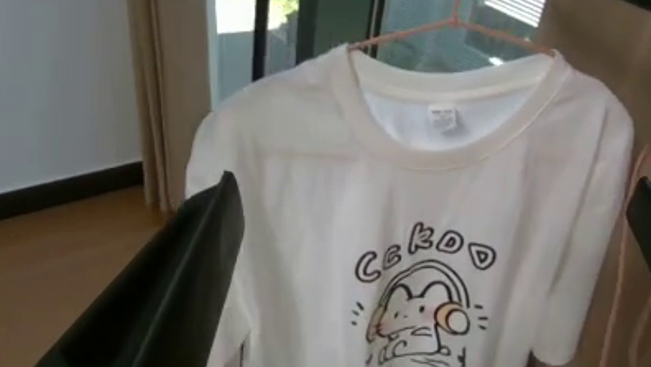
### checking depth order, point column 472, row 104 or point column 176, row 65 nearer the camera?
point column 472, row 104

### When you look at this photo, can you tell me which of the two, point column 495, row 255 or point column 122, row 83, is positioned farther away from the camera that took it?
point column 122, row 83

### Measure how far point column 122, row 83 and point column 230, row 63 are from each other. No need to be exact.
1 foot

